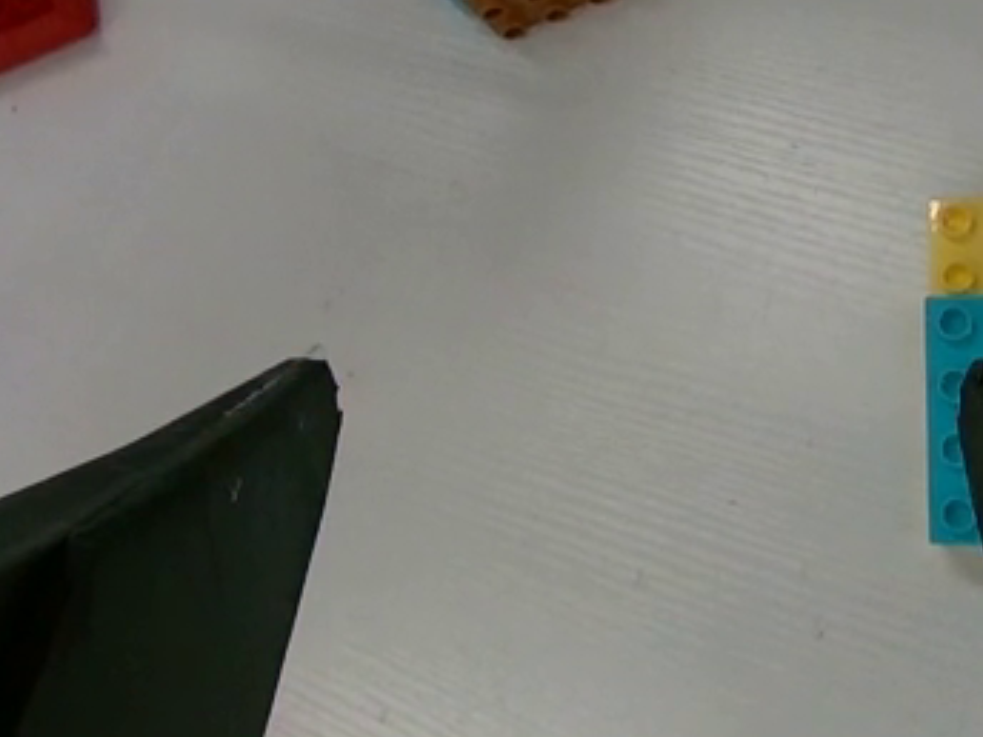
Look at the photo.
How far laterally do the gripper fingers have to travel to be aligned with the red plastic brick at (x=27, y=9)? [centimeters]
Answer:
left by 24.2
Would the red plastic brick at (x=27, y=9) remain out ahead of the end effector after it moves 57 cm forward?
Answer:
No.
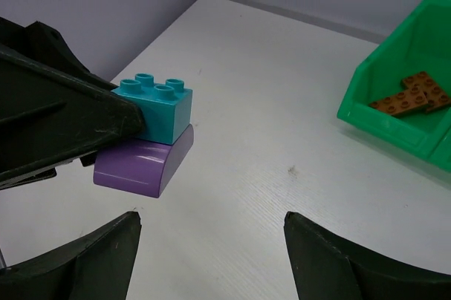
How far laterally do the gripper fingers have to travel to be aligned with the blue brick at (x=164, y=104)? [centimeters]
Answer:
left by 2.0
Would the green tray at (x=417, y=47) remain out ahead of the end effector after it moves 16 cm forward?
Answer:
Yes.
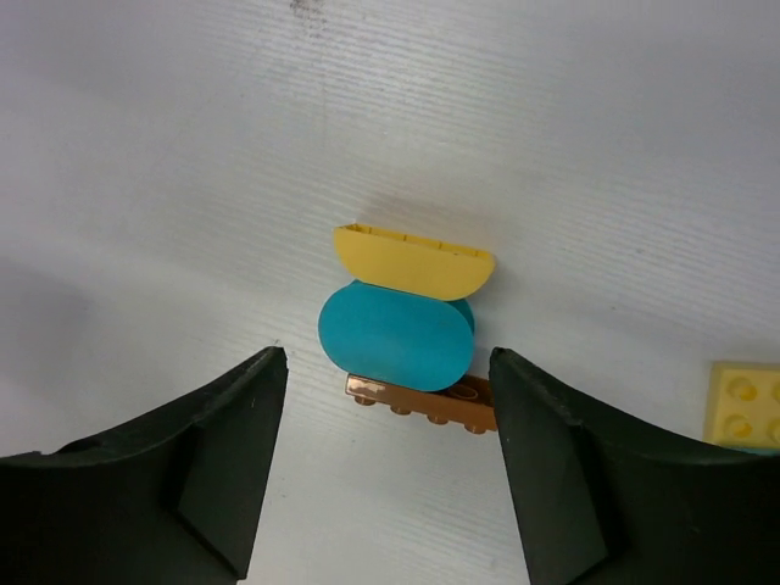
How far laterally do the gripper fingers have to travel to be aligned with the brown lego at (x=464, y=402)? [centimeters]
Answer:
right by 3.2
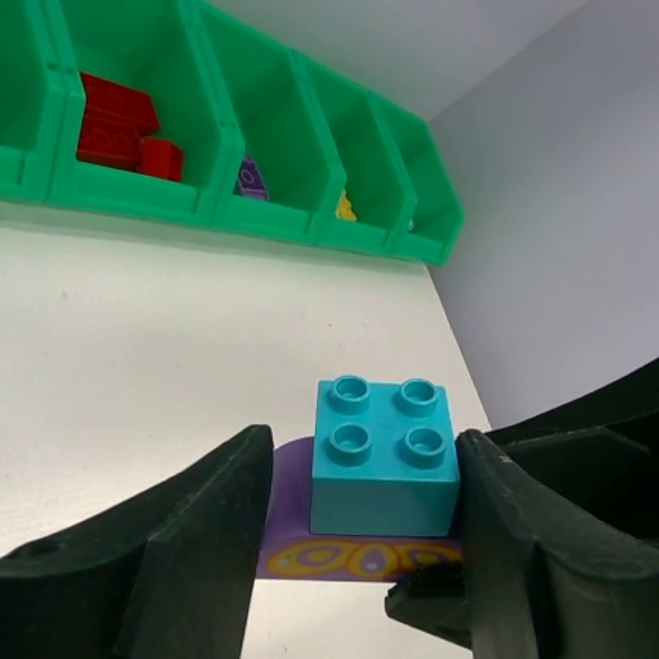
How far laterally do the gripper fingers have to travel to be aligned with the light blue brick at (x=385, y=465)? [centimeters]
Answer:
right by 0.6
